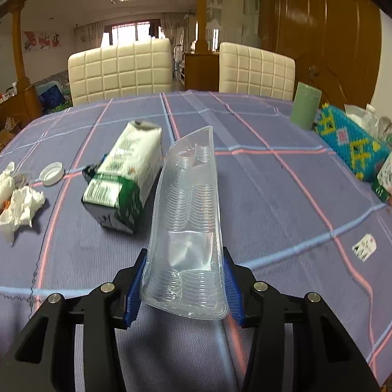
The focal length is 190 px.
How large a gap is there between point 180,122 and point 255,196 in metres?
0.215

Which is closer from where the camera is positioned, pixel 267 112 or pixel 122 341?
pixel 122 341

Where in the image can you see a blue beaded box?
(350, 141)

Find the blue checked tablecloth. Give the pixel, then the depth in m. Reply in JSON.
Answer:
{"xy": [274, 211], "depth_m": 0.186}

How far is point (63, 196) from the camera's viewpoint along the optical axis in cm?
18.1

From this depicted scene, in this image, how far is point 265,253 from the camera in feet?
0.491

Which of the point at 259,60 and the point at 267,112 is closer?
the point at 267,112

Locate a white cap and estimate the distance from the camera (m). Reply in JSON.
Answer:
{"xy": [51, 178], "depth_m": 0.191}

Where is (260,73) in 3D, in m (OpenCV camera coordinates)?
(0.291, -0.536, 0.647)

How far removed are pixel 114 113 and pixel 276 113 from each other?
40.5 centimetres

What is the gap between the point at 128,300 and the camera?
0.067m

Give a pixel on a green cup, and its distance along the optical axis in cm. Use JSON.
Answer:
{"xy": [304, 106], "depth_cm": 34.6}

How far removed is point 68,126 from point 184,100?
29.8 cm

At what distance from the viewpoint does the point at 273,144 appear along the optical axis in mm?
293

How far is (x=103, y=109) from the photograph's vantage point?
397 millimetres

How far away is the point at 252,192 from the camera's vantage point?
0.669 ft

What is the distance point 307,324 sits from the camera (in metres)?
0.051

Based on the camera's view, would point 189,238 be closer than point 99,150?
Yes

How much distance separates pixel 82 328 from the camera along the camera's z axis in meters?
0.090

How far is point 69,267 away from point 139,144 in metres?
0.128

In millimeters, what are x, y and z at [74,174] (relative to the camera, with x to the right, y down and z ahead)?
(-162, -31, 211)

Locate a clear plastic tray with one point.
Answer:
[187,217]
